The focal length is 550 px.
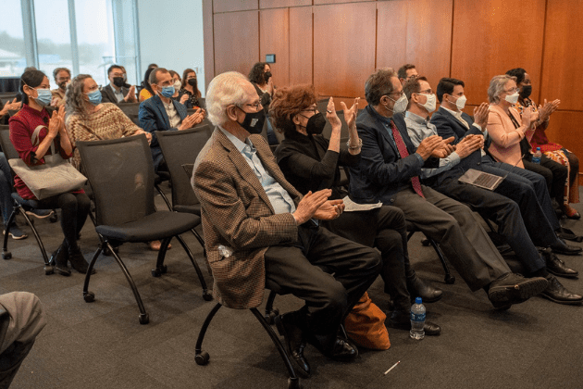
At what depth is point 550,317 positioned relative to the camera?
122 inches

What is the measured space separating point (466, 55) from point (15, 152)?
5480 mm

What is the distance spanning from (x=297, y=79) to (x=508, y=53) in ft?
12.1

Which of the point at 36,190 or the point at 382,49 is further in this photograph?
the point at 382,49

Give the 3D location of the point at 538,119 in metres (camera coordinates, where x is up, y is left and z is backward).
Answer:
(0.64, -2.08, -4.55)

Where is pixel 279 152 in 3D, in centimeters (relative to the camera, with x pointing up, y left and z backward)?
(23, 6, -298)

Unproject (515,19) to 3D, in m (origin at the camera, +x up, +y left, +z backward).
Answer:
(2.14, -2.75, -6.59)

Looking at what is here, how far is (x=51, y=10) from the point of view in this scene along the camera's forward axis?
12.6 metres

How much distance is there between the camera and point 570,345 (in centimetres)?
279

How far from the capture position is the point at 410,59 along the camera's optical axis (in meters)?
7.73

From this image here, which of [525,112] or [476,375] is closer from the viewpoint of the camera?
[476,375]

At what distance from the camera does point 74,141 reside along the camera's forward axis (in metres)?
4.13

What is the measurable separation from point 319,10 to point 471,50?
2.68 meters

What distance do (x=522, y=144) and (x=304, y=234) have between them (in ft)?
9.26

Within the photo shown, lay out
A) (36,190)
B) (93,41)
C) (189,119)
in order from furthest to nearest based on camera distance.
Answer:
1. (93,41)
2. (189,119)
3. (36,190)

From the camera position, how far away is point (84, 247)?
14.7ft

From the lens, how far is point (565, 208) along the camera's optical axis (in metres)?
5.03

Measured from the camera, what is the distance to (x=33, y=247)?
4468 mm

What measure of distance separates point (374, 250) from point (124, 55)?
1189cm

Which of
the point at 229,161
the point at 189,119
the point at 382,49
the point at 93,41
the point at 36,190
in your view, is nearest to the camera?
the point at 229,161

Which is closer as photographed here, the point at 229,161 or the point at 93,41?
the point at 229,161

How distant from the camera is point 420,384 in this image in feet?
8.07

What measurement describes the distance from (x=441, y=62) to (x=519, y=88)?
261 centimetres
